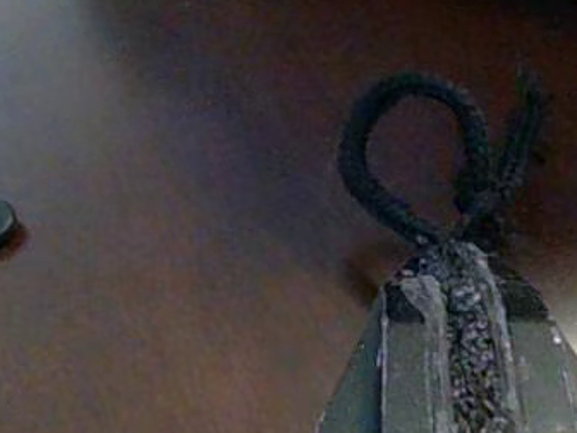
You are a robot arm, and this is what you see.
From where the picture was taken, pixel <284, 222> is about 135 mm away.
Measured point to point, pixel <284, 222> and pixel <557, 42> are 81 mm apart.
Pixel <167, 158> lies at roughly 150 mm from the camera.
